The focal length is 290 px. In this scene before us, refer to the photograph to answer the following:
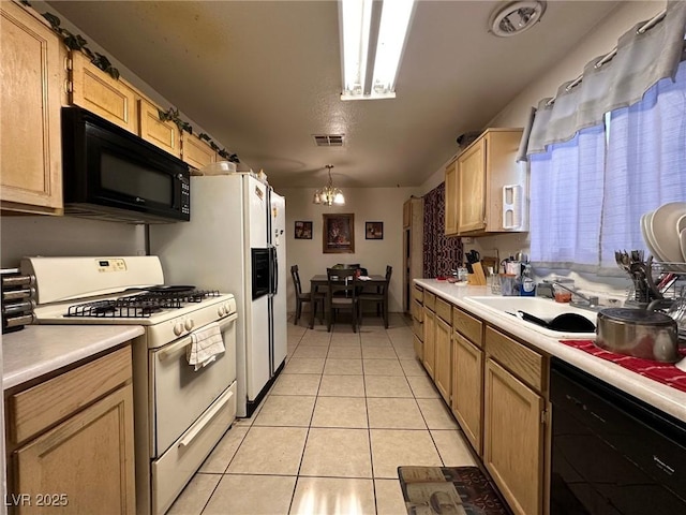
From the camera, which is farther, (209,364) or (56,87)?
(209,364)

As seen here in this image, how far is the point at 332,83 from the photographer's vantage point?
2.12 m

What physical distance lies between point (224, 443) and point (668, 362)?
2087 millimetres

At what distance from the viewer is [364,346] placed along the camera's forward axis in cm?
366

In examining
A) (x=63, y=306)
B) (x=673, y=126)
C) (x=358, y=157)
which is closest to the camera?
(x=673, y=126)

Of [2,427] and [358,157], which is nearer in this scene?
[2,427]

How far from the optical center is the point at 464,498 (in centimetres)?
138

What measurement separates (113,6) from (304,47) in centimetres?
97

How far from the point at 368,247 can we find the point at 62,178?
188 inches

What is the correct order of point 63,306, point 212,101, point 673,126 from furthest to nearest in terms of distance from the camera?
point 212,101 > point 63,306 > point 673,126

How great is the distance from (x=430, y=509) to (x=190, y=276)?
1.93 m

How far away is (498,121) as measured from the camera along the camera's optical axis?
2613mm

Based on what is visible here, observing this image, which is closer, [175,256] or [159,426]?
[159,426]

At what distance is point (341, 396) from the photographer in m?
2.37

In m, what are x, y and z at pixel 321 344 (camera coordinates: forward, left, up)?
(3.68, 0.28, -1.11)

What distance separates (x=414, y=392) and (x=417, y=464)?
2.81ft

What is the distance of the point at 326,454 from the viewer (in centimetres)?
169

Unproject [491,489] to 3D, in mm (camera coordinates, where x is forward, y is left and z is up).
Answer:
(1432, -734, -1147)

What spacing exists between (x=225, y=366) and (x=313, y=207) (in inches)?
164

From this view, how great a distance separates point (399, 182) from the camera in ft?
17.5

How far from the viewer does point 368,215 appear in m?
5.68

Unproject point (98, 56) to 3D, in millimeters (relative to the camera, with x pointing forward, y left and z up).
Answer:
(1346, 1138, 934)

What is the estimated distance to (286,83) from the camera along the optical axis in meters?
2.12
